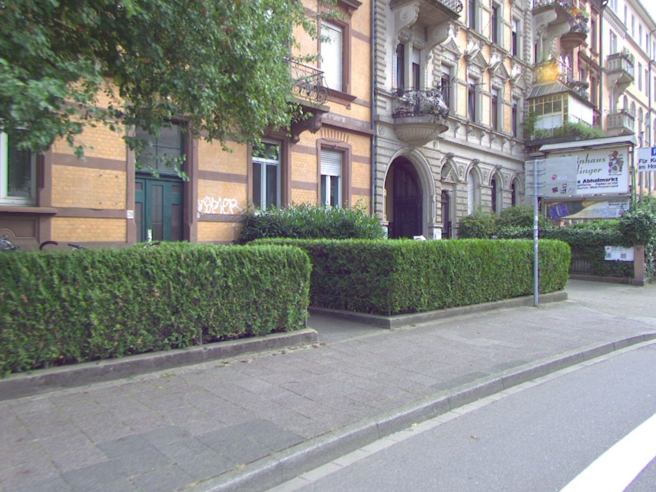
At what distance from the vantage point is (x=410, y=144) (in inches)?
688

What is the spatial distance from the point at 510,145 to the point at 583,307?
47.8 feet

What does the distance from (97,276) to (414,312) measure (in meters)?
4.99

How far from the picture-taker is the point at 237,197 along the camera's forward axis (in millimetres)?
12133

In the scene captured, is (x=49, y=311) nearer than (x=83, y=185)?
Yes

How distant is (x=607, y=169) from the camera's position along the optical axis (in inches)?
690

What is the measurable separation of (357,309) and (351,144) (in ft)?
25.4

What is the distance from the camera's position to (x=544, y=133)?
24.6 m

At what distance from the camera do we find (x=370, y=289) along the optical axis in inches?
316

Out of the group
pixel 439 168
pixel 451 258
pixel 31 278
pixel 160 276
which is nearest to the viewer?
pixel 31 278

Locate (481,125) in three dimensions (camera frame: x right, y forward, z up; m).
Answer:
(6.33, 21.41, 4.86)

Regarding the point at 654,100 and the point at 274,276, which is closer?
the point at 274,276

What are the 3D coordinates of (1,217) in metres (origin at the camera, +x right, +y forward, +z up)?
(-5.64, 8.28, 0.47)

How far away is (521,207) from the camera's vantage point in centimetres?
2221

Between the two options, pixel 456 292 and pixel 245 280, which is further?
pixel 456 292

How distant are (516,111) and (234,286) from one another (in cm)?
2320

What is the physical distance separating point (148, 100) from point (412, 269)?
487 cm

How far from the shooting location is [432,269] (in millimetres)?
8217

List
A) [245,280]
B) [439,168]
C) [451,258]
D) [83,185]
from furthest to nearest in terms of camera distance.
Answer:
[439,168] → [83,185] → [451,258] → [245,280]

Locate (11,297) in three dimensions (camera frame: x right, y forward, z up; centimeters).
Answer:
(-269, 409, -43)

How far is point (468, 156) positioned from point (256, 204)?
36.9ft

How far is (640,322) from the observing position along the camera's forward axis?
9103 millimetres

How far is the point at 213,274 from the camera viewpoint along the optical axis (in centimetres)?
547
